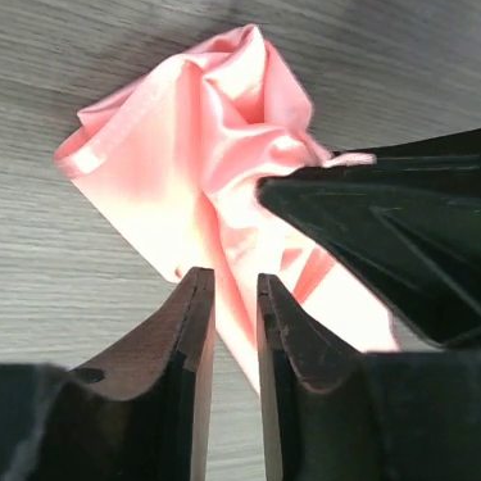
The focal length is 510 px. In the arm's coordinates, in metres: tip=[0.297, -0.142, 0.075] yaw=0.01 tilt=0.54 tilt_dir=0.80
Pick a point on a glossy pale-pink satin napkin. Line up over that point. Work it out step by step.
Glossy pale-pink satin napkin: at (171, 154)
Going straight down, the gripper lands at: (186, 215)
Gap right in the picture ~ -0.004 m
Gap up in the picture ~ 0.024 m
Picture right, in the arm's axes = (cos(yaw), sin(yaw)) = (cos(0.01), sin(0.01)) = (1.000, 0.010)
Picture up, in the arm's axes = (-sin(yaw), cos(yaw)) = (-0.010, 1.000)
Move = gap right * picture right + gap up * picture up = -0.004 * (1.000, 0.010) + 0.024 * (-0.010, 1.000) = (-0.004, 0.024) m
Target = tip + move = (0.297, -0.142) + (-0.004, 0.024) = (0.293, -0.118) m
Distance to move = sqrt((-0.004)**2 + 0.024**2) = 0.024 m
Already lined up (within 0.02 m)? 0.024 >= 0.02, so no
